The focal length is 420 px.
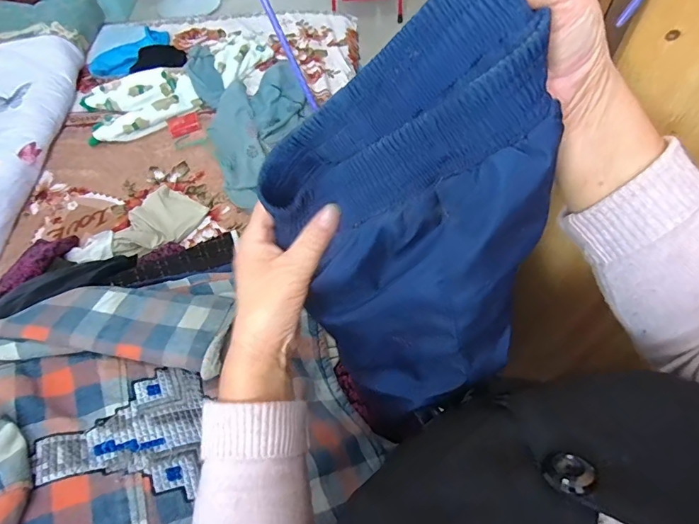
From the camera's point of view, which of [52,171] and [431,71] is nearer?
[431,71]

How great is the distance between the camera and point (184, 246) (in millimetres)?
985

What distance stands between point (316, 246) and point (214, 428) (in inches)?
5.60

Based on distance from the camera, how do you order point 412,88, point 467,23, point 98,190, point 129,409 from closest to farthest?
point 467,23, point 412,88, point 129,409, point 98,190

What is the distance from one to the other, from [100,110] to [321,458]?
3.971 ft

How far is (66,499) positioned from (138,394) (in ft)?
0.378

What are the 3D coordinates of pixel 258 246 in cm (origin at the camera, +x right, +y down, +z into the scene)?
(-6.6, -1.1, 30.3)

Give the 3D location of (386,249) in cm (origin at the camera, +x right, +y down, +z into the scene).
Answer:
(2.4, -0.8, 27.1)

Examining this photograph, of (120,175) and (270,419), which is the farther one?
(120,175)

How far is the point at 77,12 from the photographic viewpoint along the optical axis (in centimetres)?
137.5

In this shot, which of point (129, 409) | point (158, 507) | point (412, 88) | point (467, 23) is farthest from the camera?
point (129, 409)

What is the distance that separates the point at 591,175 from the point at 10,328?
0.610 metres

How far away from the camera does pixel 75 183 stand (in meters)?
1.097

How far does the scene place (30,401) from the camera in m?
0.442

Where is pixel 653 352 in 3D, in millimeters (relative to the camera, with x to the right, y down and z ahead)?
(214, 64, 293)

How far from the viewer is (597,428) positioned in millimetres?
218

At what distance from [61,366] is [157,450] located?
6.88 inches

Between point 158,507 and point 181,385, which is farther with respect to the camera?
point 181,385

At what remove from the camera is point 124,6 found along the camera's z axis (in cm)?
224.7

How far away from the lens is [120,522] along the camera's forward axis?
370 mm

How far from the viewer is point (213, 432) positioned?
0.283 m

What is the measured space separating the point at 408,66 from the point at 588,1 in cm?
9.4

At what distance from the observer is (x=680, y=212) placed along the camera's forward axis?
9.71 inches
